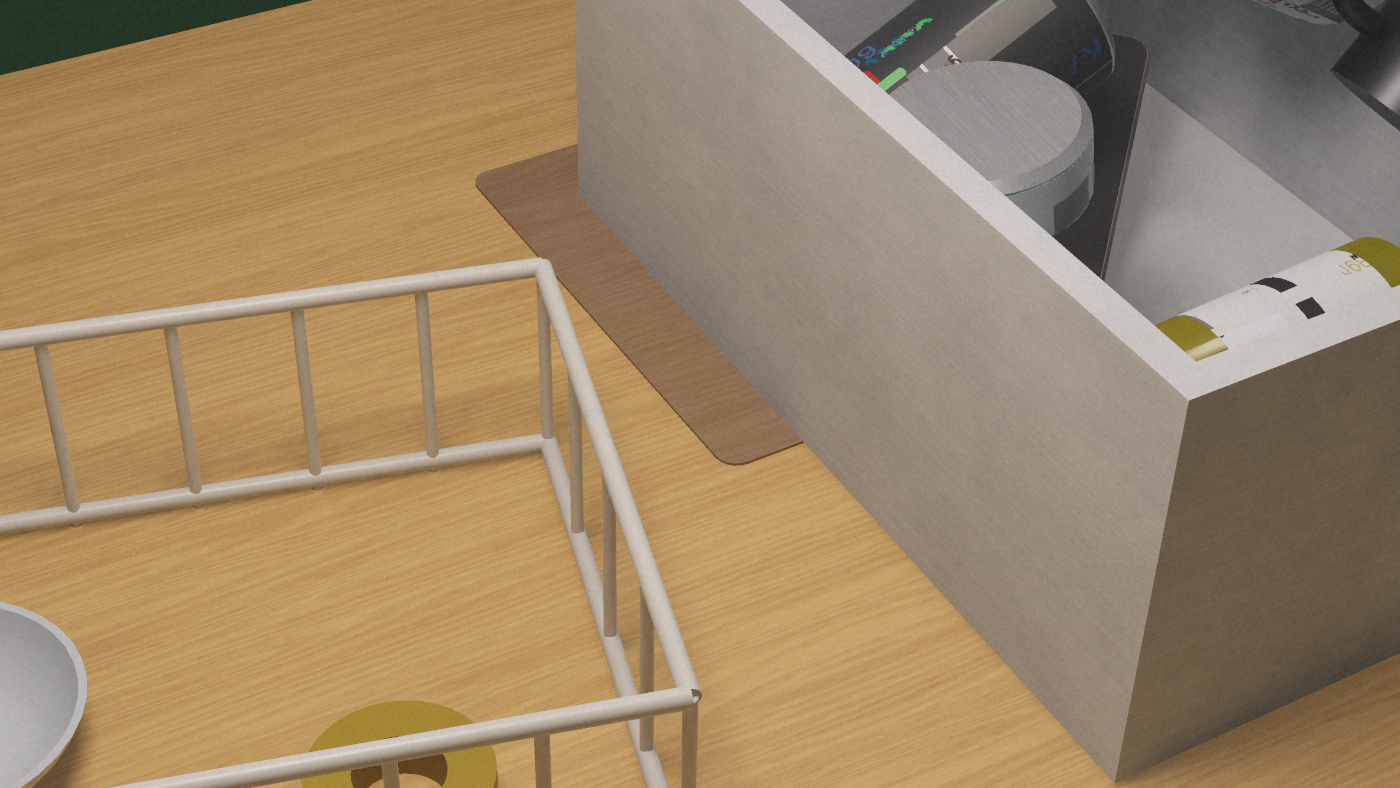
closer to camera (the spot at x=1317, y=633 vs the spot at x=1337, y=203)	spot at x=1317, y=633
the spot at x=597, y=186 distance to camera (mm)	1047
Distance (the spot at x=202, y=297, the spot at x=1337, y=203) (mm)	502
the spot at x=1247, y=125 camera depth (mm)	1089
sensor-to-spot at x=1243, y=176 distance (mm)	1086
line length the spot at x=1344, y=106 to the spot at x=1243, y=176 (mm)	71
lens-to-spot at x=202, y=297 distance (mm)	1008
line length the spot at x=1247, y=125 to the spot at x=597, y=186 (mm)	304
